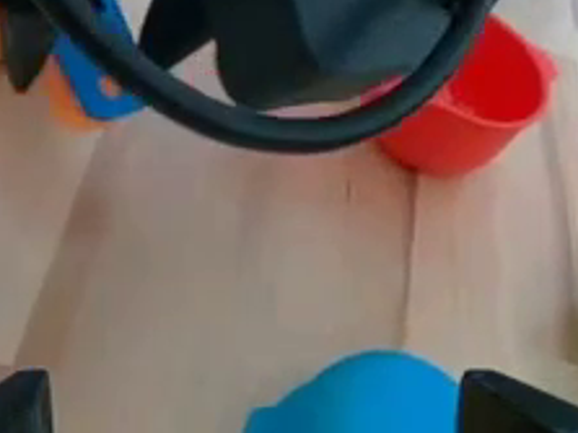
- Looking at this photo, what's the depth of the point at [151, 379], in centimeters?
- Estimated at 28.6 cm.
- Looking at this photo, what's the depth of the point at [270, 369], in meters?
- It's roughly 0.307 m from the lens.
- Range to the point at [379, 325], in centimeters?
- That's 33.7 cm.
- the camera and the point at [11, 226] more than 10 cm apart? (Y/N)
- Y
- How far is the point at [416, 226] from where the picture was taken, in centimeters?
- Approximately 37.5 cm.
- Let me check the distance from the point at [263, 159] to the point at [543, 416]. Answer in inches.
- Somewhere around 11.0 in.
